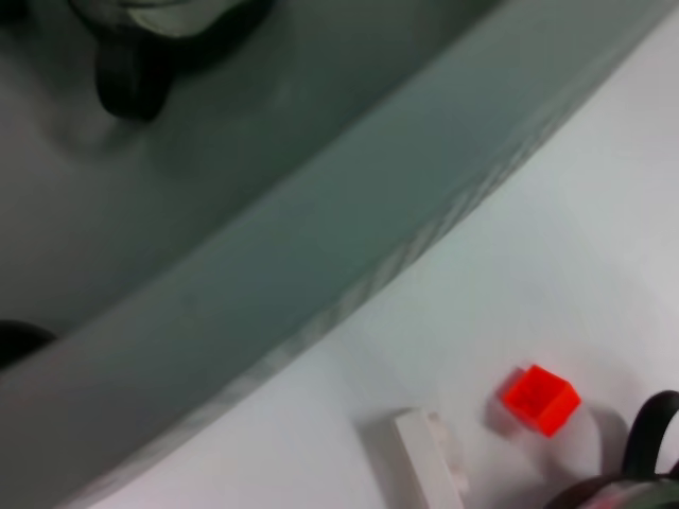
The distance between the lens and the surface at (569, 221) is 8.6 inches.
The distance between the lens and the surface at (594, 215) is 8.7 inches.
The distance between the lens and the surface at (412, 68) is 8.9 inches.
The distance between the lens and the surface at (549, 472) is 8.0 inches.
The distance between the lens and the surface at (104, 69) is 7.1 inches.
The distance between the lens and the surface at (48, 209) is 8.4 inches.
